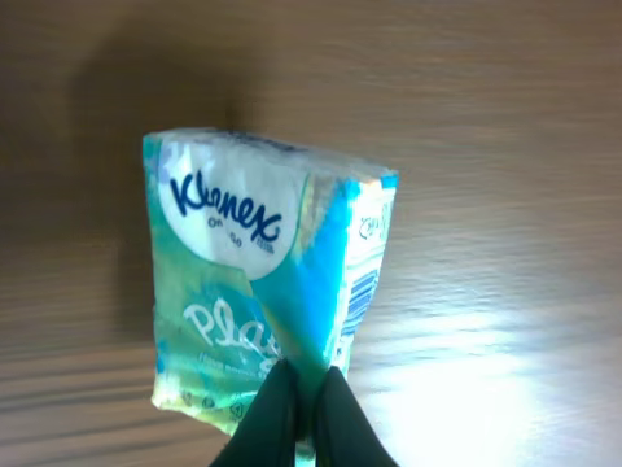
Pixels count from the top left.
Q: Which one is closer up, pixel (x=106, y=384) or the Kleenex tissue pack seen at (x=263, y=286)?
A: the Kleenex tissue pack seen at (x=263, y=286)
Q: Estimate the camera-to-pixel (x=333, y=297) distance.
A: The depth is 8.0 centimetres.
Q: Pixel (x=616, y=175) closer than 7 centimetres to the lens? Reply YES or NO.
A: NO
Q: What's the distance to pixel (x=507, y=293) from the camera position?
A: 15.7 centimetres from the camera.
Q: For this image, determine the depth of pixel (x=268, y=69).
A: It's about 12.1 centimetres away.
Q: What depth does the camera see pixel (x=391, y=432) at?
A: I'd say 15.9 centimetres.
